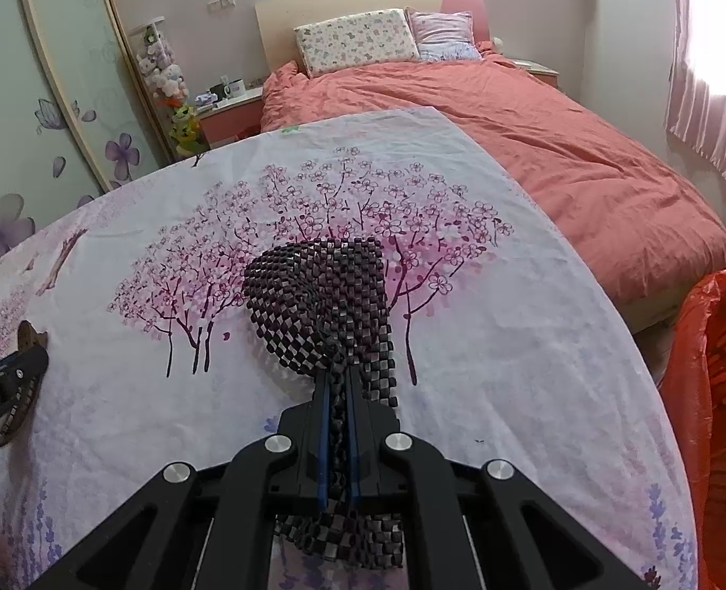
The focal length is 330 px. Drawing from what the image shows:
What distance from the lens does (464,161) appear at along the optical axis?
229 mm

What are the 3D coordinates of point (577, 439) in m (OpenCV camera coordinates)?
(0.084, 0.055, 0.098)

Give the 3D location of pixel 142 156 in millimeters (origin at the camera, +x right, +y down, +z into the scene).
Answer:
(-1304, -843, 1509)

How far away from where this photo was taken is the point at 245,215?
0.703 ft

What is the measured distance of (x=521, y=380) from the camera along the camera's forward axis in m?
0.119

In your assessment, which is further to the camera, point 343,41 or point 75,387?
point 343,41

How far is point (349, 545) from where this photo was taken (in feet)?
0.246

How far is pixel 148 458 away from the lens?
0.356 ft

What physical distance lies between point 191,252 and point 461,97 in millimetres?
1235

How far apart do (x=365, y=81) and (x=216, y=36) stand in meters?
1.037

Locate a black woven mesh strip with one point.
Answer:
(323, 297)

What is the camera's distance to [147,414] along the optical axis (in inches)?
4.83

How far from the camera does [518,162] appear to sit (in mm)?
704

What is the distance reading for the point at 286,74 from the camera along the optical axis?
4.630 ft

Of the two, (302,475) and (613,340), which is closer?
(302,475)

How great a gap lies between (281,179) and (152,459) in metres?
0.211

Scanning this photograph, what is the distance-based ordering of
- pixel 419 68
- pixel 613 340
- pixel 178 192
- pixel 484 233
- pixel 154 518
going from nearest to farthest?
pixel 154 518, pixel 613 340, pixel 484 233, pixel 178 192, pixel 419 68

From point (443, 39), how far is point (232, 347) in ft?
6.882
